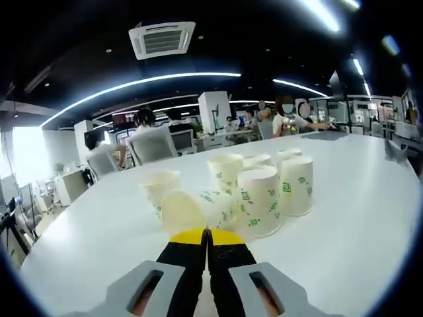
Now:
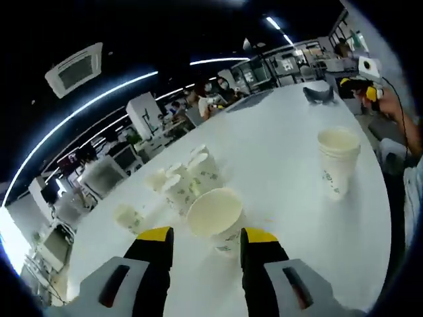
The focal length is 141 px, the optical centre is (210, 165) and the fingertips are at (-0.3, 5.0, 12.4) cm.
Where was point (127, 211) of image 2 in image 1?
[170, 183]
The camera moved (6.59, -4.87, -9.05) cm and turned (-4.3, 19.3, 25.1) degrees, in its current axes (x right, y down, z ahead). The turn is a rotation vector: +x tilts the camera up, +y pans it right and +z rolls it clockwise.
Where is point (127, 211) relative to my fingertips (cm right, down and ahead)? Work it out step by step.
In image 1: (170, 183)
Lens distortion: too large to triangulate
Depth by eye ≈ 26.2 cm
Right of the camera ≈ -18.3 cm
Down from the camera ≈ 10.1 cm
From the fingertips = (right, down, depth) − fingertips = (-18.3, 10.1, 26.2) − (-0.3, 5.0, 12.4) = (-18.0, 5.1, 13.8) cm
Would closing now pinch that exact spot? no
